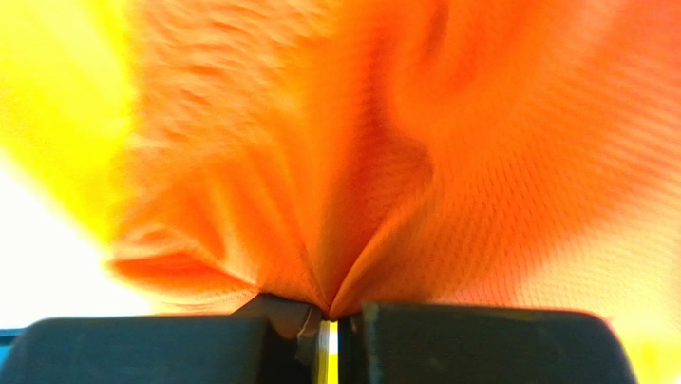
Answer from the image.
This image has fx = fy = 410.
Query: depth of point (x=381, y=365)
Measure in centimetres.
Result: Roughly 3.2 centimetres.
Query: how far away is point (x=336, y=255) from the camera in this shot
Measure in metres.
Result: Roughly 0.114 metres.
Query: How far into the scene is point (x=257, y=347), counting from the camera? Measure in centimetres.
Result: Roughly 3.6 centimetres.
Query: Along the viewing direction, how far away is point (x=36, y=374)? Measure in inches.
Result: Roughly 1.2 inches.
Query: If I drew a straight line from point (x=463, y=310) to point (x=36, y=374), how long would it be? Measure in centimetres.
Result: Roughly 3.5 centimetres.
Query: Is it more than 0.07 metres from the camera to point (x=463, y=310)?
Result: No.
